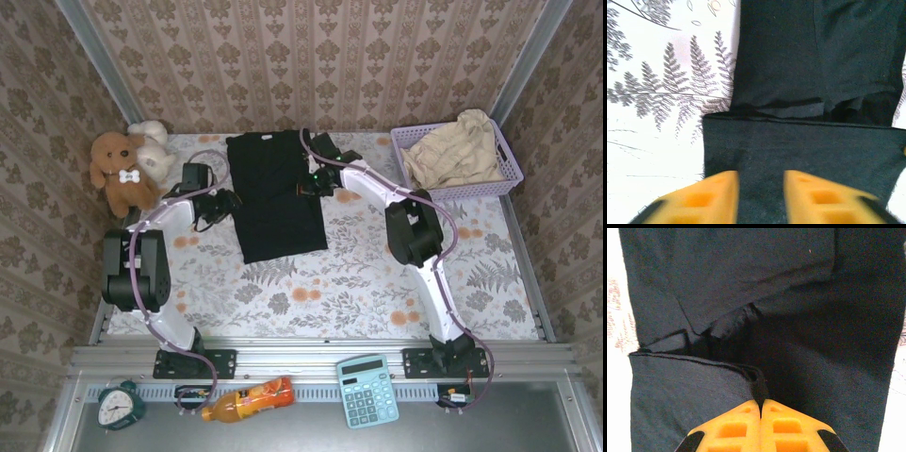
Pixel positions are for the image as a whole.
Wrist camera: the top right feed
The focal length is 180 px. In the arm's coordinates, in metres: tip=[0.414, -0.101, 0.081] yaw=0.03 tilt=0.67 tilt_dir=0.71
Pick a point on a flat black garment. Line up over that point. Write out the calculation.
Flat black garment: at (812, 55)
Spot straight below the gripper: (725, 154)
Error right in the picture ~ 0.088 m
Error up in the picture ~ 0.083 m
Picture right, in the arm's axes = (cos(yaw), sin(yaw)) = (cos(0.03), sin(0.03)) = (1.000, 0.030)
Picture up, in the arm's axes = (-sin(yaw), cos(yaw)) = (-0.030, 1.000)
Move = error right * picture right + error up * picture up = 0.088 * (1.000, 0.030) + 0.083 * (-0.030, 1.000) = (0.086, 0.086) m
Goal = tip + move = (0.414, -0.101) + (0.086, 0.086) = (0.500, -0.015) m
Length of the move = sqrt(0.086**2 + 0.086**2) = 0.122 m
Lined up before moving (within 0.02 m)? 0.122 >= 0.02, so no
